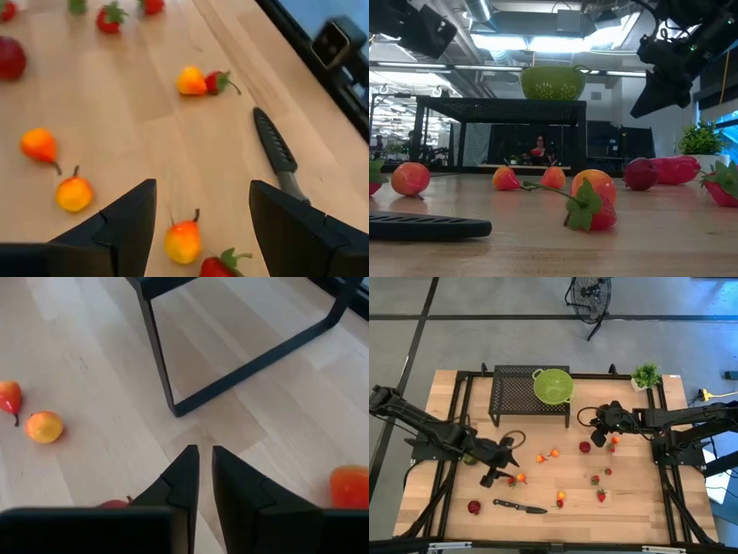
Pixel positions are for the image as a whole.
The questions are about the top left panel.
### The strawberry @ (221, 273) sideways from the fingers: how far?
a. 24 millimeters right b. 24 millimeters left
a

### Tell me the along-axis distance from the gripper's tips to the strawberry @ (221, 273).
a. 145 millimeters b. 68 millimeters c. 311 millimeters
b

